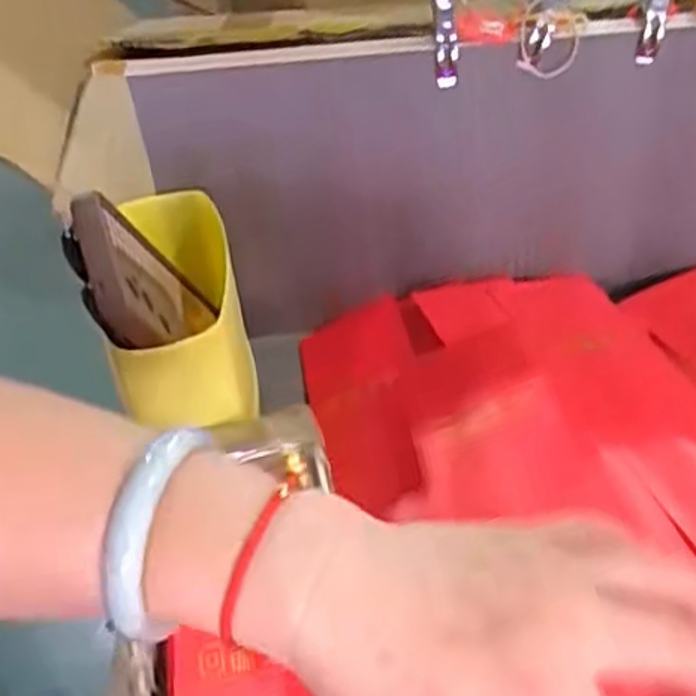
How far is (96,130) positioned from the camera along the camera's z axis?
764mm

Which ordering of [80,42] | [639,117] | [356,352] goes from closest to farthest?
[639,117], [356,352], [80,42]

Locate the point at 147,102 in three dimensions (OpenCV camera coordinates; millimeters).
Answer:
(-121, -148, 538)

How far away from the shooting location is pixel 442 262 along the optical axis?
2.043 ft

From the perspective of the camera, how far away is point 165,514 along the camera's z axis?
277 millimetres

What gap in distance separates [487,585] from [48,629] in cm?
99.4

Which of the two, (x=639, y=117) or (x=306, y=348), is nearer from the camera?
(x=639, y=117)

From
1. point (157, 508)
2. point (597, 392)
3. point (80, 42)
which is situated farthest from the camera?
point (80, 42)

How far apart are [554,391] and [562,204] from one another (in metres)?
0.171

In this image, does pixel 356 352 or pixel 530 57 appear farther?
pixel 356 352

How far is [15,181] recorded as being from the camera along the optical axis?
7.138ft

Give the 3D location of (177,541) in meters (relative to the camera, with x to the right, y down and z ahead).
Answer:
(-0.053, 0.060, 0.279)

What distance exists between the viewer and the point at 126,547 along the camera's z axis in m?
0.274

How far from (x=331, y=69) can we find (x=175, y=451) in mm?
302

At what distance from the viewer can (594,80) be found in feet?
1.670

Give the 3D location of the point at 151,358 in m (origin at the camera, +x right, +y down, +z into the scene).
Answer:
(-0.097, 0.005, 0.446)

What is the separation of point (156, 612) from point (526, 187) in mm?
392

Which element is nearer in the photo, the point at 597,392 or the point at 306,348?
the point at 597,392

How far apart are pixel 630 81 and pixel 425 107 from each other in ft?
0.406

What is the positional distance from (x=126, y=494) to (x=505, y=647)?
0.398 feet

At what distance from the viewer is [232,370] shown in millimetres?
477

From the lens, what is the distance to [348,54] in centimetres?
50.6

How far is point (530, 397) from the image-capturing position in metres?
0.454
